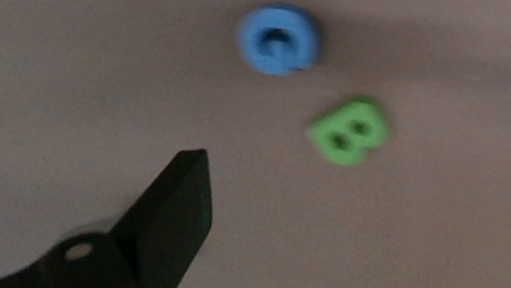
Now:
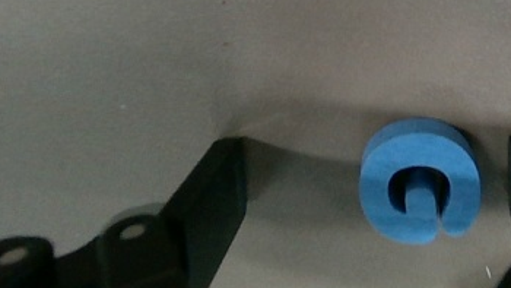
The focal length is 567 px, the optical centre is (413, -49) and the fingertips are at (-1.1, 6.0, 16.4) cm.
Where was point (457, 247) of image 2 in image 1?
[305, 78]
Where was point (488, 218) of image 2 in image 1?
[325, 62]
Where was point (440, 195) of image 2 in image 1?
[291, 47]
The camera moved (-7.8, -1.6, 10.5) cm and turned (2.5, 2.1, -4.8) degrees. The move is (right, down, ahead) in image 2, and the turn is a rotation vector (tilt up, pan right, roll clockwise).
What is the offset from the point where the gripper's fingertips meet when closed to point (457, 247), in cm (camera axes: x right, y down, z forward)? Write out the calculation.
In image 1: (305, 78)
Lens distortion: small
With the camera's turn undone = (305, 78) rotated by (-2.5, -2.1, 4.8) degrees = (271, 95)
Parallax in x = 271 - 457 = -186 px
Pixels from centre = 271 - 413 = -142 px
Depth = (focal length × move right - pixels from centre × move ahead) / parallax = (567 × (-7.8) - (-142) × 10.5) / (-186) = (-4422.6 - (-1491)) / (-186) = -2931.6 / (-186) = 15.8 cm
Right of the camera = (x - centre x) × depth / focal length = (457 - 413) × 15.8 / 567 = 1.2 cm
Down from the camera = (y - centre y) × depth / focal length = (247 - (-49)) × 15.8 / 567 = 8.2 cm
Offset = (right, down, depth) - fingertips = (1.2, 8.2, 15.8) - (-1.1, 6.0, 16.4) = (2.3, 2.2, -0.6) cm
Would closing now pinch that exact spot? no
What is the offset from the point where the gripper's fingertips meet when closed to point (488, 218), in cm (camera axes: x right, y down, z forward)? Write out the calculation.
In image 1: (325, 62)
Lens distortion: small
With the camera's turn undone = (325, 62) rotated by (-2.5, -2.1, 4.8) degrees = (292, 80)
Parallax in x = 292 - 488 = -196 px
Pixels from centre = 292 - 413 = -121 px
Depth = (focal length × move right - pixels from centre × move ahead) / parallax = (567 × (-7.8) - (-121) × 10.5) / (-196) = (-4422.6 - (-1270.5)) / (-196) = -3152.1 / (-196) = 16.1 cm
Right of the camera = (x - centre x) × depth / focal length = (488 - 413) × 16.1 / 567 = 2.1 cm
Down from the camera = (y - centre y) × depth / focal length = (218 - (-49)) × 16.1 / 567 = 7.6 cm
Offset = (right, down, depth) - fingertips = (2.1, 7.6, 16.1) - (-1.1, 6.0, 16.4) = (3.2, 1.6, -0.3) cm
Would closing now pinch that exact spot? maybe
